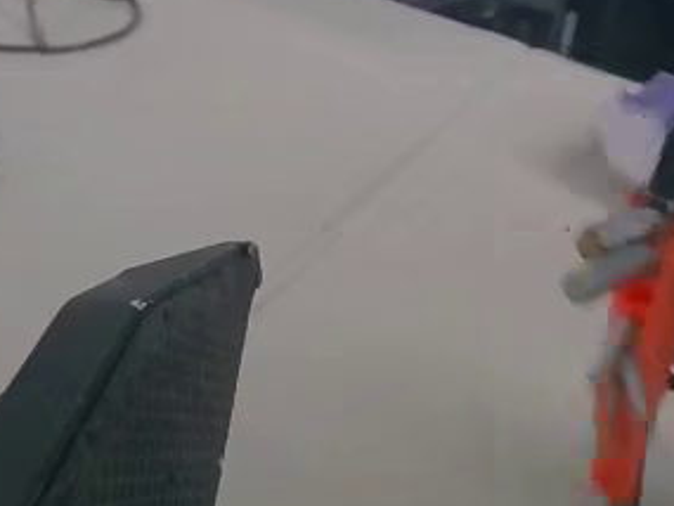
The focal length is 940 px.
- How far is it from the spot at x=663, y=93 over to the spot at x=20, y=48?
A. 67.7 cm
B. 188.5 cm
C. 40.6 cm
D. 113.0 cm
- C
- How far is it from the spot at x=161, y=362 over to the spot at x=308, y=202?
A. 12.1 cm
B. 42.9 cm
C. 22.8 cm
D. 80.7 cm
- B
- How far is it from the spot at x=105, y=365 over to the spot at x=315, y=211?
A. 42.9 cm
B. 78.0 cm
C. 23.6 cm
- A
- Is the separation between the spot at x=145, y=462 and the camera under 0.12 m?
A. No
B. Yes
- B
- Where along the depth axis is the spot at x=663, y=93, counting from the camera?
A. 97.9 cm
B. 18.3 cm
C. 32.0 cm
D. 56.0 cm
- D
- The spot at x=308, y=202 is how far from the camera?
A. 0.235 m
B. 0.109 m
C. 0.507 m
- C
